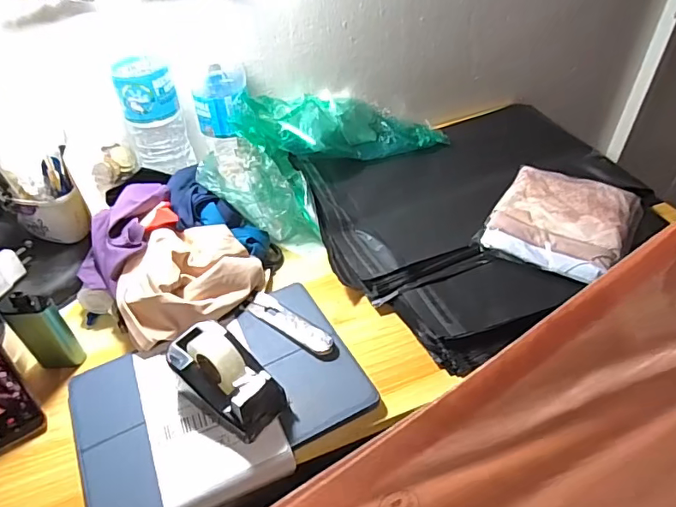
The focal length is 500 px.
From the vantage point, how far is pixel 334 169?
65.5cm

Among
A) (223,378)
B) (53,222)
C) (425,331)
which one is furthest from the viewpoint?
(53,222)

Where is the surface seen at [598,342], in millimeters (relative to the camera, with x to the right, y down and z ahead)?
(112, 38, 221)

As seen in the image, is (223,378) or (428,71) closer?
(223,378)

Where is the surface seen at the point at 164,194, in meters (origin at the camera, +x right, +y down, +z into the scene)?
(-0.185, -0.062, 0.518)

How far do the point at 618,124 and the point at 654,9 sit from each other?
0.610 feet

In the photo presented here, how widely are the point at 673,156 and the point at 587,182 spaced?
1.889ft

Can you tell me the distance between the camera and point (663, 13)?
77.6 centimetres

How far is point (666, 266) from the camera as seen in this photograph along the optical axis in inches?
8.90

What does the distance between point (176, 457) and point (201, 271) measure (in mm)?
170

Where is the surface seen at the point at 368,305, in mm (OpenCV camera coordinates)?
(31, 53, 511)

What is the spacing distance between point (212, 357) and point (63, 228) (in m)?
0.28

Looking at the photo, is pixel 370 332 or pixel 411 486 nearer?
pixel 411 486

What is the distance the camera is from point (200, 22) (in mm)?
531

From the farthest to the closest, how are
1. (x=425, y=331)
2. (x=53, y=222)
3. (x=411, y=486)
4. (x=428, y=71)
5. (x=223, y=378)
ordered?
(x=428, y=71) > (x=53, y=222) > (x=425, y=331) > (x=223, y=378) > (x=411, y=486)

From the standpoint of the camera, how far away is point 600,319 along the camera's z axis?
222 millimetres

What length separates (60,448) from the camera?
414mm

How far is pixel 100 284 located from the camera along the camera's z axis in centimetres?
48.7

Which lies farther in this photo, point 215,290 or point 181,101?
point 181,101

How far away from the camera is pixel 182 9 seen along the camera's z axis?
0.52 m

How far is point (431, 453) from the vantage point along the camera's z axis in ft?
0.70

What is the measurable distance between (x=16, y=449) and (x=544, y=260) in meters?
0.52

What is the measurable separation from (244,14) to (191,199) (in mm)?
217
